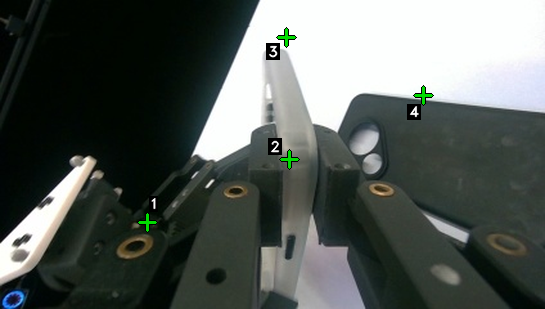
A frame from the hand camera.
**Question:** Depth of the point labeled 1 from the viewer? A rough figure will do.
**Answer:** I'd say 18 cm.

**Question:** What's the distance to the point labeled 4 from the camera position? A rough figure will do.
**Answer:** I'd estimate 22 cm.

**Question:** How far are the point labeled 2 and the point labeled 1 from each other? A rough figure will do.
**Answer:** Somewhere around 14 cm.

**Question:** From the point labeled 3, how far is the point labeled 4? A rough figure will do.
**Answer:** The distance is about 25 cm.

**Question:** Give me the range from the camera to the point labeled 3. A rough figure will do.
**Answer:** About 41 cm from the camera.

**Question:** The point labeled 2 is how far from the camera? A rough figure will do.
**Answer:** Estimated at 8 cm.

